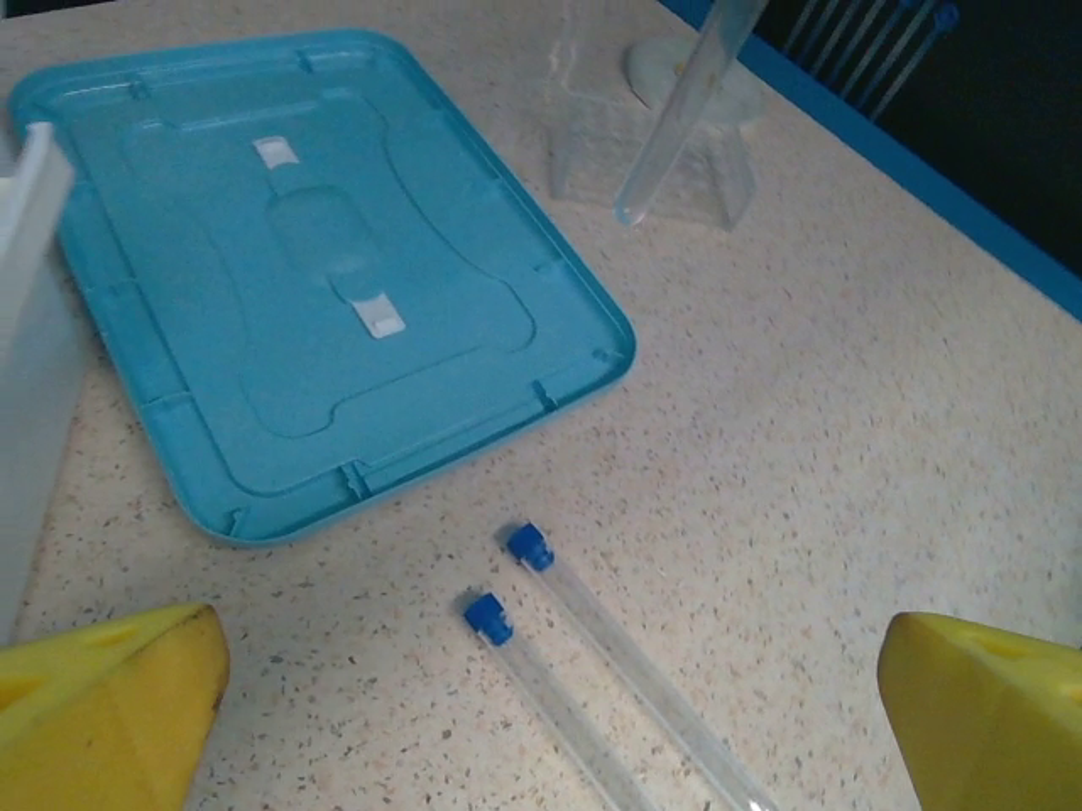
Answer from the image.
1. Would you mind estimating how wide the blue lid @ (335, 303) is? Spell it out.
twenty-five centimetres
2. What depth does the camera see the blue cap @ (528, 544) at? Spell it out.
thirty centimetres
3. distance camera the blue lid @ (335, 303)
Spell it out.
thirty-five centimetres
